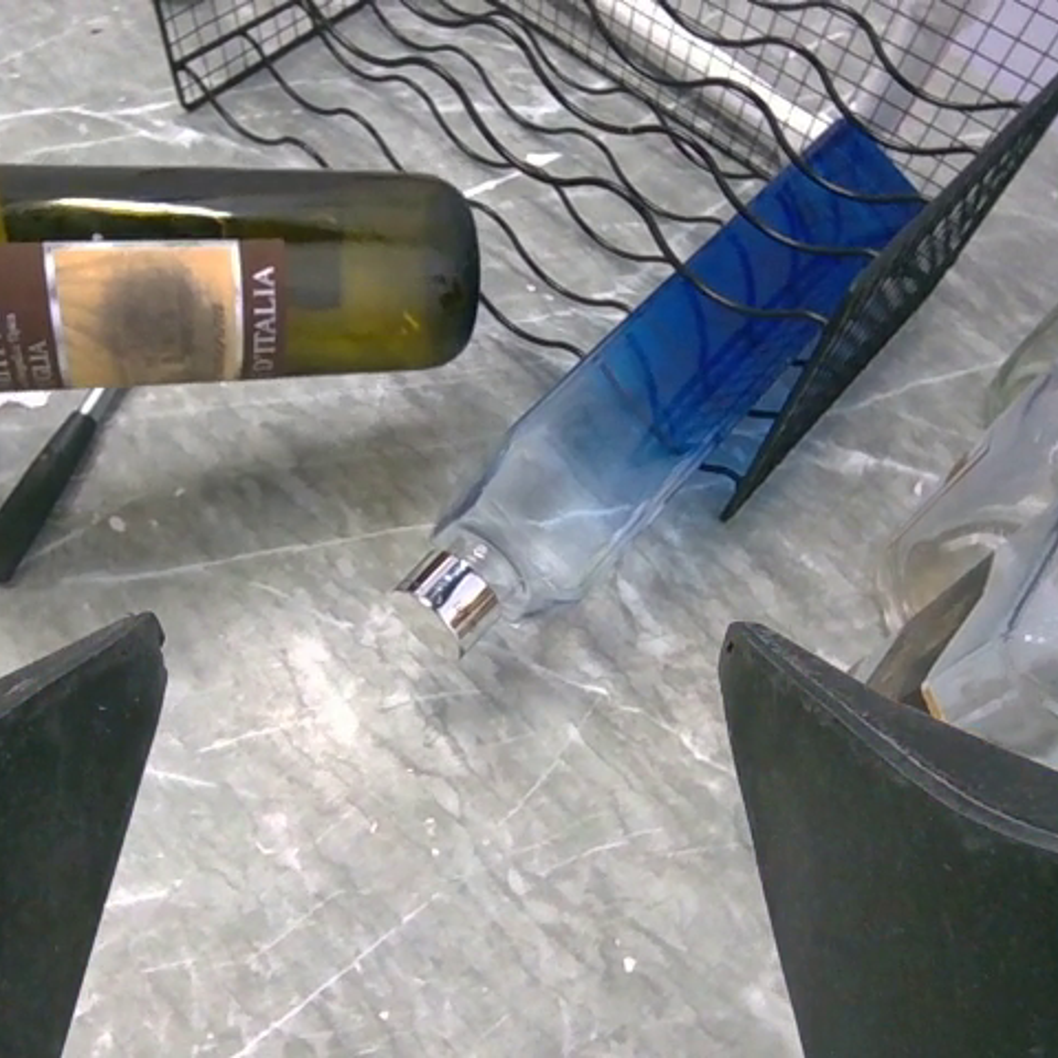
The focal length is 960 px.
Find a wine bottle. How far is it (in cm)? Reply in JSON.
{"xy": [18, 276], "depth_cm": 29.4}
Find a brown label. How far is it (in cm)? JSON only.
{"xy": [162, 309], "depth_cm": 31.0}
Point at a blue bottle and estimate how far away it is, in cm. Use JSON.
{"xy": [609, 441], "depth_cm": 35.8}
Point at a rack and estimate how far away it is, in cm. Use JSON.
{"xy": [640, 104], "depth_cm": 54.5}
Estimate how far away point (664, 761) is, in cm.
37.3
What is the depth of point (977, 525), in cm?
35.9
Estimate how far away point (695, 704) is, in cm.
38.5
